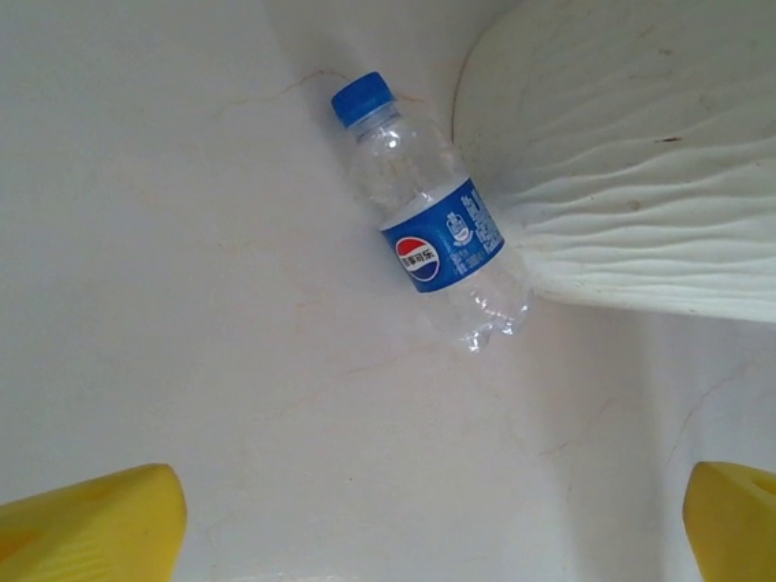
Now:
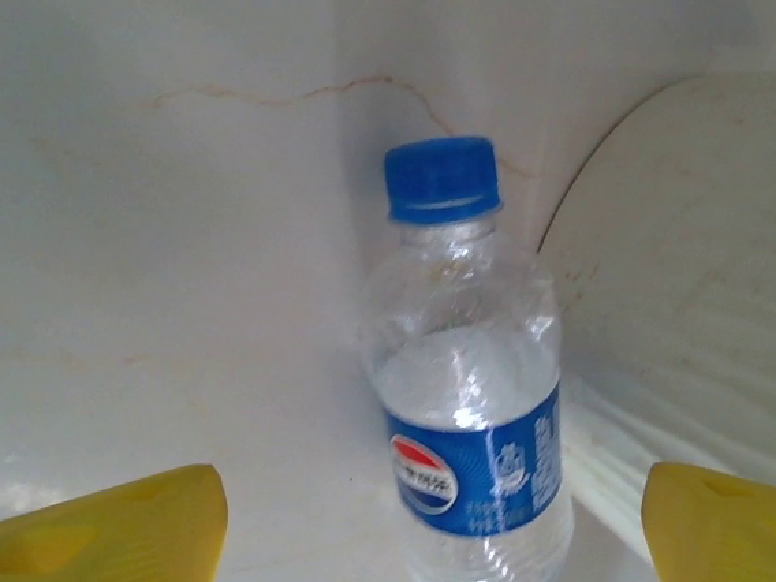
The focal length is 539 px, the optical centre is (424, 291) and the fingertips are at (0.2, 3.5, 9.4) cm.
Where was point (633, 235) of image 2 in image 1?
[488, 100]
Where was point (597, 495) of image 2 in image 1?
[546, 263]
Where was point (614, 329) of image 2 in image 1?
[500, 152]
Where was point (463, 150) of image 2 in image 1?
[363, 78]
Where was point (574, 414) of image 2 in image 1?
[508, 217]
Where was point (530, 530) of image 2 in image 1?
[491, 270]
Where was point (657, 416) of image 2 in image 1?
[538, 177]
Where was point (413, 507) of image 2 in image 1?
[424, 285]
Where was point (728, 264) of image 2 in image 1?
[528, 80]
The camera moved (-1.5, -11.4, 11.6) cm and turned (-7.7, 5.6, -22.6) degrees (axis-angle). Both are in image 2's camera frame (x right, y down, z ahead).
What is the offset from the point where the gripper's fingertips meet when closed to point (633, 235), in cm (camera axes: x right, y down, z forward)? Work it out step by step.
In image 1: (488, 100)
Lens distortion: small
Corrected for the turn = (488, 100) rotated by (7.7, -5.6, 22.6) degrees = (524, 51)
Shift in y = 51 − 235 = -184 px
Pixels from centre = 51 − 291 = -240 px
Depth = (focal length × move down − pixels from centre × move ahead) ÷ shift = (539 × (-11.4) − (-240) × 11.6) ÷ (-184) = (-6144.6 − (-2784)) ÷ (-184) = -3360.6 ÷ (-184) = 18.3 cm
Right of the camera = (x − centre x) × depth ÷ focal length = (633 − 424) × 18.3 ÷ 539 = 7.1 cm
Down from the camera = (y − centre y) × depth ÷ focal length = (235 − 291) × 18.3 ÷ 539 = -1.9 cm
Offset = (right, down, depth) − fingertips = (7.1, -1.9, 18.3) − (0.2, 3.5, 9.4) = (6.9, -5.4, 8.9) cm
Would closing now pinch that exact spot? no
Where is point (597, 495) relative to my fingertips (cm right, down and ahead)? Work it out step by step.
In image 1: (546, 263)
Lens distortion: small
Corrected for the turn = (546, 263) rotated by (7.7, -5.6, 22.6) degrees = (509, 231)
Shift in y = 231 − 495 = -264 px
Pixels from centre = 231 − 291 = -60 px
Depth = (focal length × move down − pixels from centre × move ahead) ÷ shift = (539 × (-11.4) − (-60) × 11.6) ÷ (-264) = (-6144.6 − (-696)) ÷ (-264) = -5448.6 ÷ (-264) = 20.6 cm
Right of the camera = (x − centre x) × depth ÷ focal length = (597 − 424) × 20.6 ÷ 539 = 6.6 cm
Down from the camera = (y − centre y) × depth ÷ focal length = (495 − 291) × 20.6 ÷ 539 = 7.8 cm
Offset = (right, down, depth) − fingertips = (6.6, 7.8, 20.6) − (0.2, 3.5, 9.4) = (6.4, 4.3, 11.2) cm
Would closing now pinch that exact spot? no
